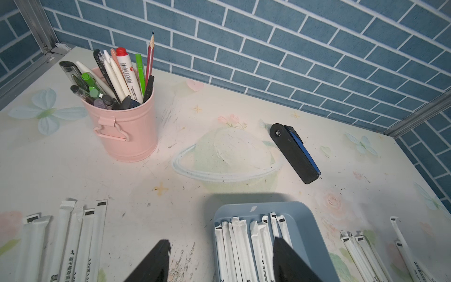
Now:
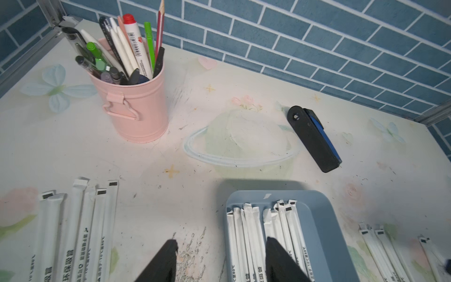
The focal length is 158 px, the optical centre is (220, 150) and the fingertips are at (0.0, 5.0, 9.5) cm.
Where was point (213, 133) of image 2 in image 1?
[201, 151]
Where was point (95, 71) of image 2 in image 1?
[88, 98]
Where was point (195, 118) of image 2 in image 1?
[184, 137]
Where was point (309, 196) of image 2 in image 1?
[293, 207]
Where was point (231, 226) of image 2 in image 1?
[220, 240]
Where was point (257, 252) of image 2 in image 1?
[245, 265]
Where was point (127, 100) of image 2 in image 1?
[118, 123]
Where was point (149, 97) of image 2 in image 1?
[139, 119]
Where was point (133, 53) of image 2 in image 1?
[125, 81]
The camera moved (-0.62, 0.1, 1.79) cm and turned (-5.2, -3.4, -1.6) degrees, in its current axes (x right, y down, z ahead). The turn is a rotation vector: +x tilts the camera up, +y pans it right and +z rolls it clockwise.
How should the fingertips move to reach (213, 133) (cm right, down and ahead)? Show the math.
Same point in image 1: (201, 151)
Lens distortion: small
Corrected for the turn = (201, 151) rotated by (5.2, 3.4, 1.6) degrees = (211, 136)
Shift in y = 136 − 133 = 3 px, too small to triangulate
Estimated depth ≈ 32.6 cm
Right of the camera ≈ -1.4 cm
Down from the camera ≈ -3.2 cm
From the fingertips = (right, down, depth) − fingertips = (-1.4, -3.2, 32.6) − (0.0, 5.0, 9.5) = (-1.4, -8.2, 23.1) cm
If I closed now, would that point be between the fingertips? no
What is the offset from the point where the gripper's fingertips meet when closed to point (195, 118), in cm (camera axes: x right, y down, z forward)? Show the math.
Same point in image 1: (184, 137)
Lens distortion: small
Corrected for the turn = (184, 137) rotated by (5.2, 3.4, 1.6) degrees = (194, 122)
Shift in y = 122 − 118 = 4 px, too small to triangulate
Estimated depth ≈ 33.2 cm
Right of the camera ≈ -5.2 cm
Down from the camera ≈ -6.2 cm
From the fingertips = (right, down, depth) − fingertips = (-5.2, -6.2, 33.2) − (0.0, 5.0, 9.5) = (-5.2, -11.2, 23.7) cm
If I closed now, would that point be between the fingertips? no
